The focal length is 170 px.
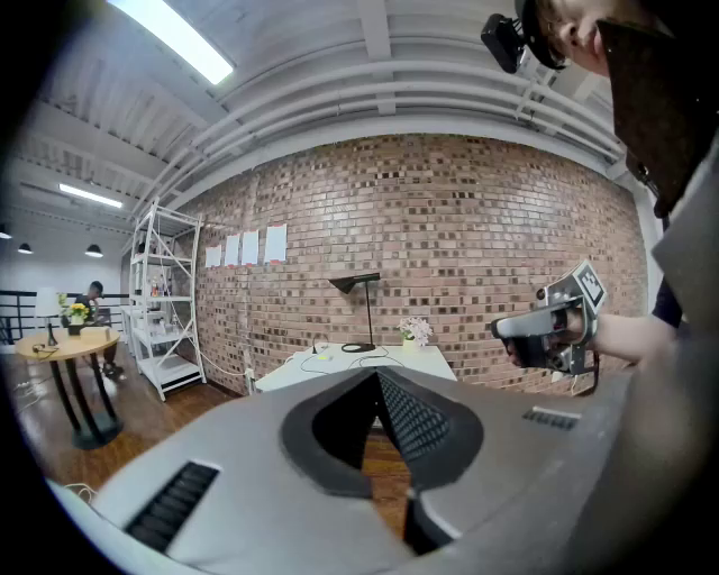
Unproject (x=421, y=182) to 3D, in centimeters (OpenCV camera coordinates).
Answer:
(35.1, -70.6, 107.1)

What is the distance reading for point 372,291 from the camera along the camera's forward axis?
1093 millimetres

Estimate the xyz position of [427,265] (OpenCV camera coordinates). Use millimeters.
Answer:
(353, -107, 1045)

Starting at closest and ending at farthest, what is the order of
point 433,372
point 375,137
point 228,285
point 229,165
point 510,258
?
point 433,372
point 510,258
point 375,137
point 228,285
point 229,165

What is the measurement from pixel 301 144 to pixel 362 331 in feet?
5.644

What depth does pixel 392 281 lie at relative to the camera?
1075 millimetres

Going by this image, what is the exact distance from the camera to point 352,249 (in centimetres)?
112.6

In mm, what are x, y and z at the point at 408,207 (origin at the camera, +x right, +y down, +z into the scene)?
(246, -510, 1079)

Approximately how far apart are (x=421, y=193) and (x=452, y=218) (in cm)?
26.9

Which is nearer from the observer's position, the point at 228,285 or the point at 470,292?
the point at 470,292

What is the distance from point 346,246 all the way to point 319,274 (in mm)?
273

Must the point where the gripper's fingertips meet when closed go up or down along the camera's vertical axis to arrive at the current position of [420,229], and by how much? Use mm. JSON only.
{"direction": "up", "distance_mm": 400}

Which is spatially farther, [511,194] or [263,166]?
[263,166]

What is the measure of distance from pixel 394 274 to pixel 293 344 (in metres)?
0.902

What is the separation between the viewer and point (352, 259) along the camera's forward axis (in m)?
1.123

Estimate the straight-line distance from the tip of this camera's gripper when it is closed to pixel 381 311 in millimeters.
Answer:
979

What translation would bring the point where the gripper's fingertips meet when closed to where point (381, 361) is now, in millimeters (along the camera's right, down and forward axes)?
(41, 350, 711)

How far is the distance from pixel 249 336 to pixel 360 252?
1180 millimetres

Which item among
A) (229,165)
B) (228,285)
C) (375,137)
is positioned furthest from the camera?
(229,165)

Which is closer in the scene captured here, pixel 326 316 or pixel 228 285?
pixel 326 316

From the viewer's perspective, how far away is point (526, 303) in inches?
36.24

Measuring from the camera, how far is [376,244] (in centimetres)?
110.1

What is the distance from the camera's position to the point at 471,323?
3.221ft

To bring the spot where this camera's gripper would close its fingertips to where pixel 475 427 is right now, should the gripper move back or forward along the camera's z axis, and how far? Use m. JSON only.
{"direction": "back", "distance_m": 0.070}

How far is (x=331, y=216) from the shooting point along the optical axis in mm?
1161

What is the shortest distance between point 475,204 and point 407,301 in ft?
2.702

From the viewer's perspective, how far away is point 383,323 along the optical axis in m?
1.072
